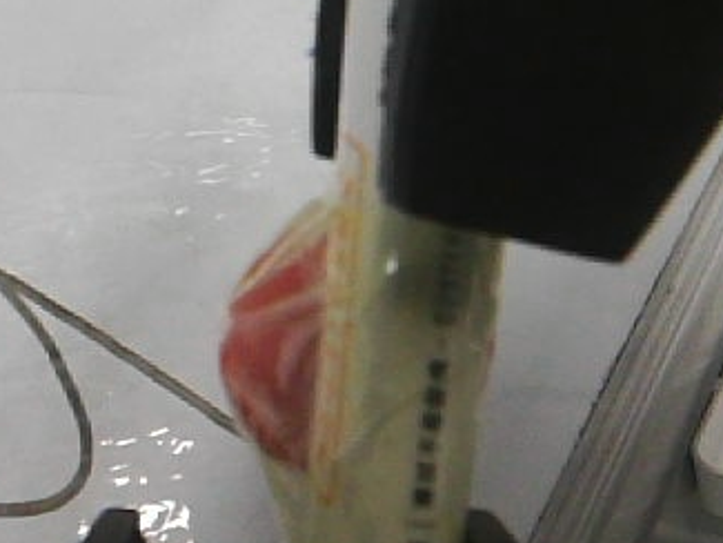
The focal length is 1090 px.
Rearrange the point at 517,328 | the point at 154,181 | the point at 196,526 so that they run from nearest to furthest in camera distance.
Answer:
1. the point at 196,526
2. the point at 154,181
3. the point at 517,328

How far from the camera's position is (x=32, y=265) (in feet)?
0.649

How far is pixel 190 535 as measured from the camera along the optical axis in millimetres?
191

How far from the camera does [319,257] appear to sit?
10.4cm

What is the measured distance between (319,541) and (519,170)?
40 mm

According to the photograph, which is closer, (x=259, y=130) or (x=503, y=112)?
(x=503, y=112)

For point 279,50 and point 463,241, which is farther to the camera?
point 279,50

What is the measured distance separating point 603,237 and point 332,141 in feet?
0.089

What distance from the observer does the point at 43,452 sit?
186 mm

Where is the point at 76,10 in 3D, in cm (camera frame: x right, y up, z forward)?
(-5.9, 5.4, 22.3)

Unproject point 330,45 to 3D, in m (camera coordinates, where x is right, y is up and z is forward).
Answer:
(-0.003, 0.020, 0.095)

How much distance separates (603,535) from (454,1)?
16.5cm

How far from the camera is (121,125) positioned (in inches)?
8.54

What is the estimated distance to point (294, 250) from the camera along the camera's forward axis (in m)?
0.109

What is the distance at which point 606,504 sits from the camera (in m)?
0.224

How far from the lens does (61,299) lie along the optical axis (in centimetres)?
19.8

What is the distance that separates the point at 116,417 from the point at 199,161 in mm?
57

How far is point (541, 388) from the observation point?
235mm

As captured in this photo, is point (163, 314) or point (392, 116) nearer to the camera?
point (392, 116)

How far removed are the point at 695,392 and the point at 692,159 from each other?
0.169 m

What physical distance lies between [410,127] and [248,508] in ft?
0.422

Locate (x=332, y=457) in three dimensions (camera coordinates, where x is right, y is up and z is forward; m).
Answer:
(-0.003, -0.017, 0.099)

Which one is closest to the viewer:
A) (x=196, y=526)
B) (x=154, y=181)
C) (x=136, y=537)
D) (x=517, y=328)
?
(x=136, y=537)
